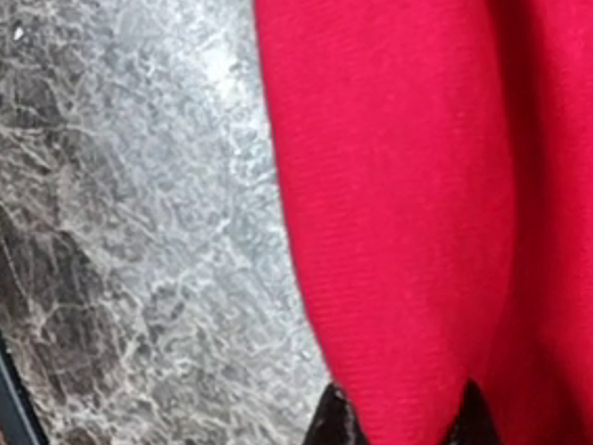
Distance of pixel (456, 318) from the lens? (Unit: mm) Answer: approx. 73 mm
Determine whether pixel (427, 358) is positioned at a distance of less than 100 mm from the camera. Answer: yep
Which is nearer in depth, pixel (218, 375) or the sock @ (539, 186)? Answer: the sock @ (539, 186)
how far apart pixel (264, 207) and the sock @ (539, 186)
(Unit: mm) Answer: approx. 41 mm
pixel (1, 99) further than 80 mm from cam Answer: yep
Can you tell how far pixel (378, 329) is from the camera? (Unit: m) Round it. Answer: approx. 0.07 m
